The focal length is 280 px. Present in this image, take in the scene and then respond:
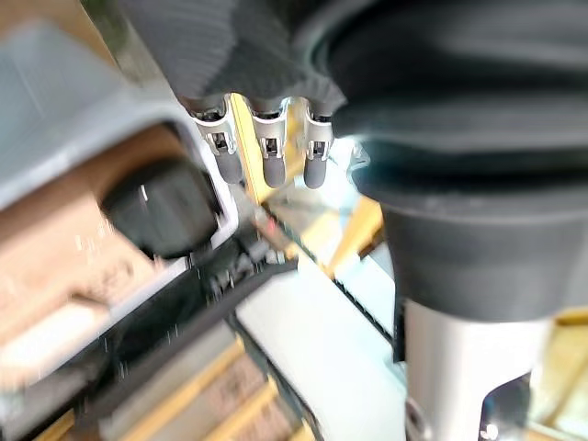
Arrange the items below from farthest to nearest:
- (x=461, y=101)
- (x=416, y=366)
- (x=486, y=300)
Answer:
(x=416, y=366), (x=486, y=300), (x=461, y=101)

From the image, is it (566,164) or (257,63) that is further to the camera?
(257,63)

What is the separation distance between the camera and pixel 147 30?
0.197 feet

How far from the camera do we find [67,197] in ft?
1.051

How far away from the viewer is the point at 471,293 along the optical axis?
0.065 metres

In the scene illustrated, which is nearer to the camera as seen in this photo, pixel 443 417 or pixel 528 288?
pixel 528 288

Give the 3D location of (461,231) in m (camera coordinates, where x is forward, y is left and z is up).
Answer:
(0.059, -0.034, -0.001)

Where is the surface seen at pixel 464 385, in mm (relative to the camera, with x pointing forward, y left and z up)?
(81, -47, -46)

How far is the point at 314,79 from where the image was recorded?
71mm

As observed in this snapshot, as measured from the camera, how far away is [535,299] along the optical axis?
0.063 metres

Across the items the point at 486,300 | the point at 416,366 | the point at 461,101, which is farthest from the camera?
the point at 416,366

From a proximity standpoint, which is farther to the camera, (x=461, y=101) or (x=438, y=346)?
(x=438, y=346)

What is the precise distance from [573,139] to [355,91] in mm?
38

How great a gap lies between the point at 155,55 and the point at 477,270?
92mm

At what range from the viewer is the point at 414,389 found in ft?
0.310

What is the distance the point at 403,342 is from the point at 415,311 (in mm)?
16

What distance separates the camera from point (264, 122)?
0.132 metres

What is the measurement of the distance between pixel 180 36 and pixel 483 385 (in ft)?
0.392

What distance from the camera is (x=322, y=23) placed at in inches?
1.97

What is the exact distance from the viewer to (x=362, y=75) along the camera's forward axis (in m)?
0.054

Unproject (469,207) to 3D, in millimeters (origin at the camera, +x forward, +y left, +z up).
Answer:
(50, -30, 4)
